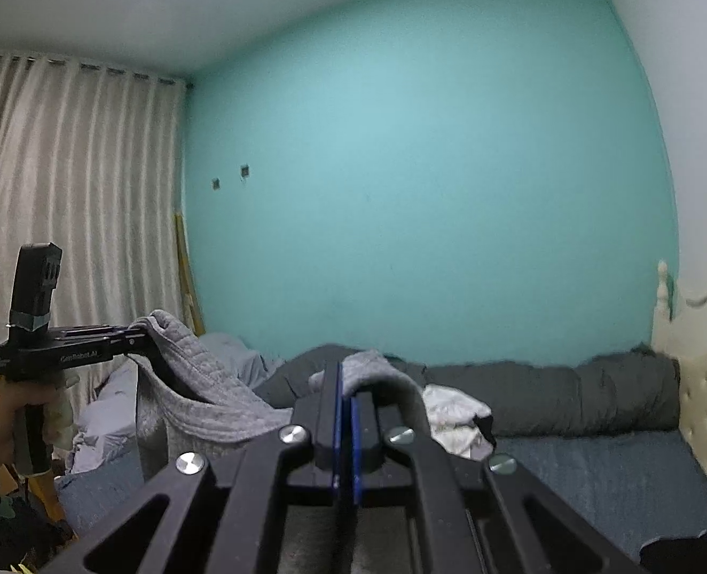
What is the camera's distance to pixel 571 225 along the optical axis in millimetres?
1054

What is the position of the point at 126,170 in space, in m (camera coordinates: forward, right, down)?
(1.530, -1.348, -0.701)

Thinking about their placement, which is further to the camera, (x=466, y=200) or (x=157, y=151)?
(x=157, y=151)

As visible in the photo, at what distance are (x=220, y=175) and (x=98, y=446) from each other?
63.59 inches

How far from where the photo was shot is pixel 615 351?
102.3 centimetres

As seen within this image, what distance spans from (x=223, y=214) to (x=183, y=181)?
1.603 ft

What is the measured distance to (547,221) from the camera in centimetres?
110.0

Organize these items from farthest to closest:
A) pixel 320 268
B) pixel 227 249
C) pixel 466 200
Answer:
pixel 227 249 > pixel 320 268 > pixel 466 200

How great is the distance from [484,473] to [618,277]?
53.97 inches

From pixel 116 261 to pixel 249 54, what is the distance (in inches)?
58.54

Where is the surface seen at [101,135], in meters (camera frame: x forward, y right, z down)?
(1.324, -1.442, -0.878)

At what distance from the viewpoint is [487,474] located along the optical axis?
0.065 metres

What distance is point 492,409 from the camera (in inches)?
40.07

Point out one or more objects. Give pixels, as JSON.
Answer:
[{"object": "grey garment", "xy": [206, 390]}]

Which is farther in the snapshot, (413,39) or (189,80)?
(189,80)

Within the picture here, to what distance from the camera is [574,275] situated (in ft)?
3.550

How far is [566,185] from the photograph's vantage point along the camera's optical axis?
3.383ft

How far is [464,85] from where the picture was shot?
1.134m
